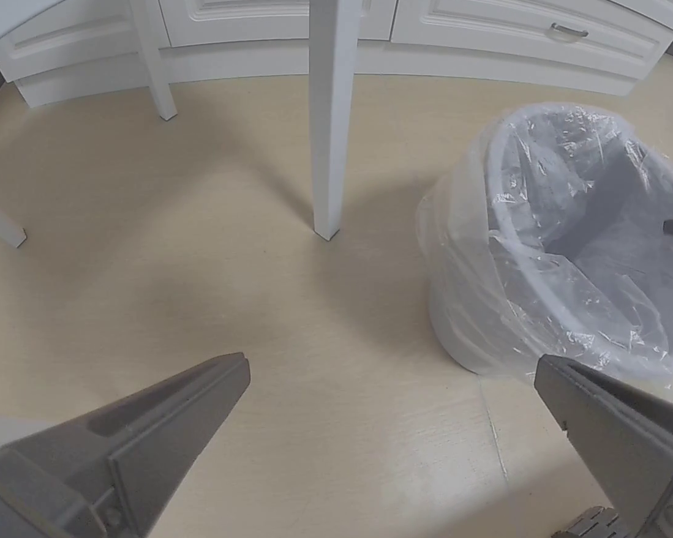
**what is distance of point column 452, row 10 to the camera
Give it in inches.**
16.7 inches

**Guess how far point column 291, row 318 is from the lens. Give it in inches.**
15.0 inches

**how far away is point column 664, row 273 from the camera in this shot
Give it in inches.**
7.1 inches

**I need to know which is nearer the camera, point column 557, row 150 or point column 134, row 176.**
point column 557, row 150

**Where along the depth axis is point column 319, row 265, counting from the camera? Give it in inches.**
16.0 inches

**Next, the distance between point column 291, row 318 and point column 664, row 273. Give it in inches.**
15.0 inches

